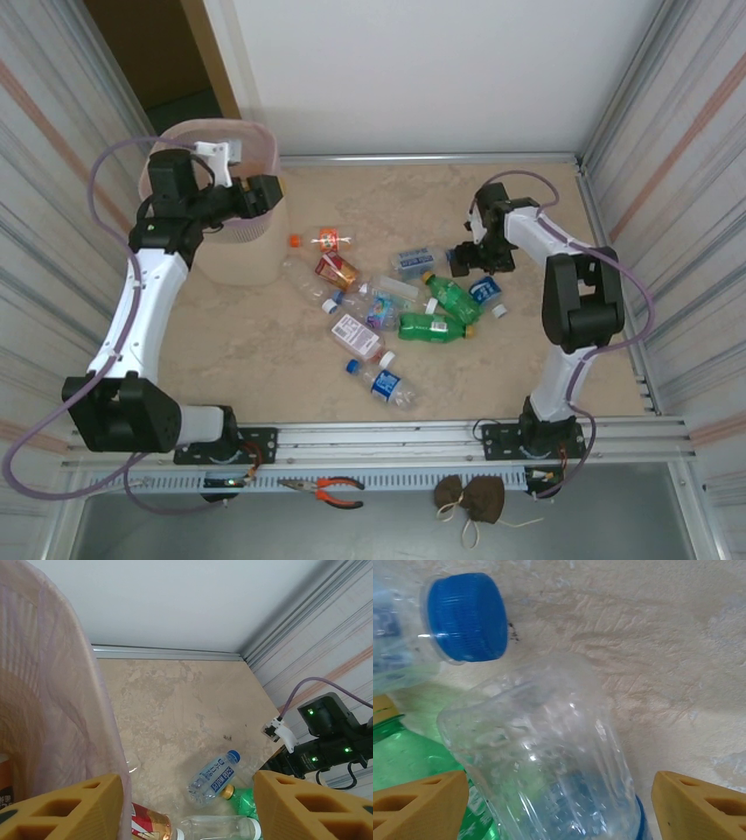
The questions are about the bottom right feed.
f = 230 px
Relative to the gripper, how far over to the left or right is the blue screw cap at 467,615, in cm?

Left: 3.1 centimetres.

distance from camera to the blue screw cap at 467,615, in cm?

7.7 centimetres.

